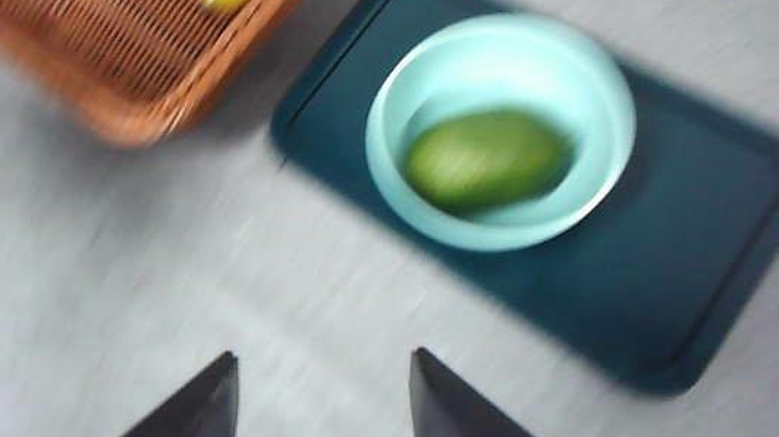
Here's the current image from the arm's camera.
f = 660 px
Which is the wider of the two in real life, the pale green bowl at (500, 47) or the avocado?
pale green bowl
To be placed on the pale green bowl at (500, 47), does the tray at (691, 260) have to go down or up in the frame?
up
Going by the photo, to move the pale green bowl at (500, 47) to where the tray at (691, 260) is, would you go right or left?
right
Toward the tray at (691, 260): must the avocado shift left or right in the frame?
right
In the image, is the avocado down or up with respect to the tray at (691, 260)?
up
